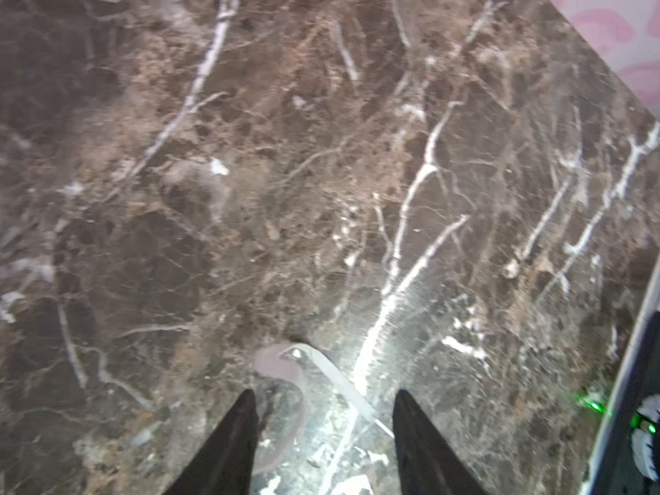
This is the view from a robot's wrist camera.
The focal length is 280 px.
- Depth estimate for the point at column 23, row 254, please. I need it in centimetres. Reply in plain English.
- The point at column 23, row 254 sits 14.1 centimetres from the camera.
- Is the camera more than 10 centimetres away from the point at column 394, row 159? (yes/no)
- Yes.
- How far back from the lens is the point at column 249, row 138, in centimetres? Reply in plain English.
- Looking through the camera, the point at column 249, row 138 is about 17.6 centimetres away.
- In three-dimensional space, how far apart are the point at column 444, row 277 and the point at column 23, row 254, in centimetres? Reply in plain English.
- Between the point at column 444, row 277 and the point at column 23, row 254, the distance is 25.6 centimetres.
